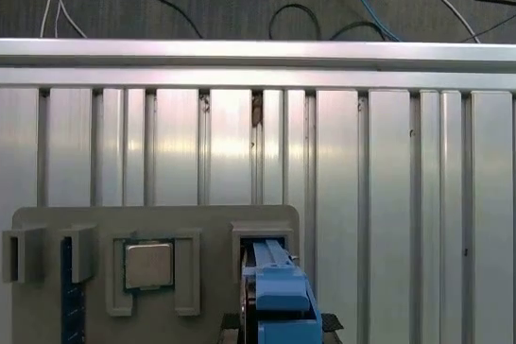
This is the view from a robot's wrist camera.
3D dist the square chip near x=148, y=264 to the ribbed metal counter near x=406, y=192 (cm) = 19.6
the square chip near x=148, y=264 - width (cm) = 3.2
